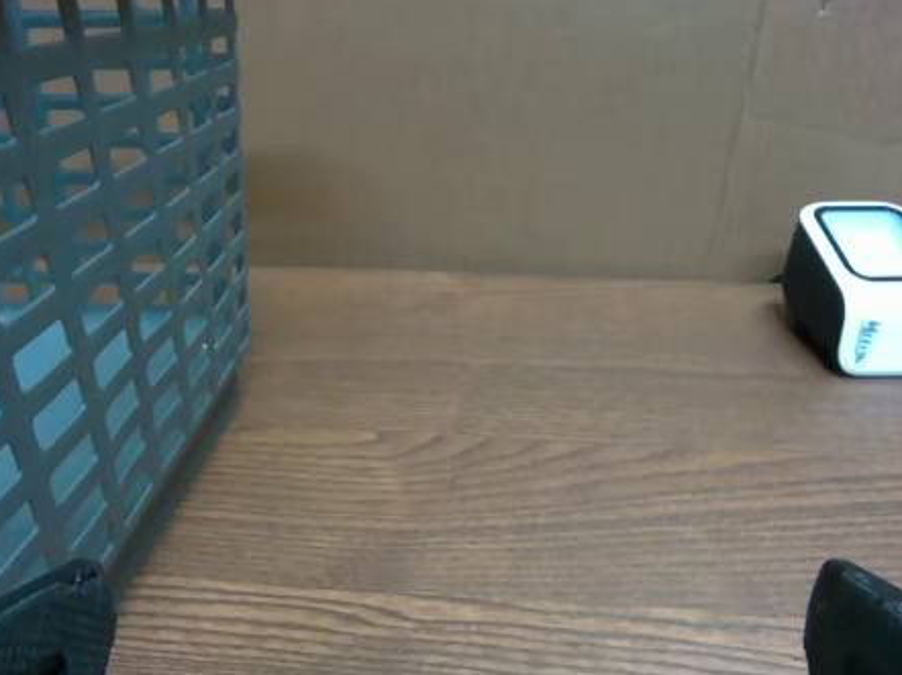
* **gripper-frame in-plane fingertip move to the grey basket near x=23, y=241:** left 12.2 centimeters; up 2.0 centimeters
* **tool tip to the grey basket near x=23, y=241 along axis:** 11.4 centimeters
